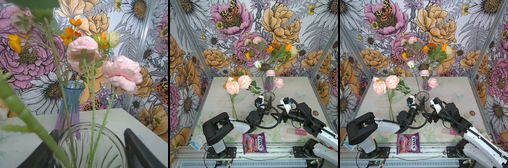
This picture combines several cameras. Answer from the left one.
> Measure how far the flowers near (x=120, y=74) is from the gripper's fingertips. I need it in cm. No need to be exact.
About 11 centimetres
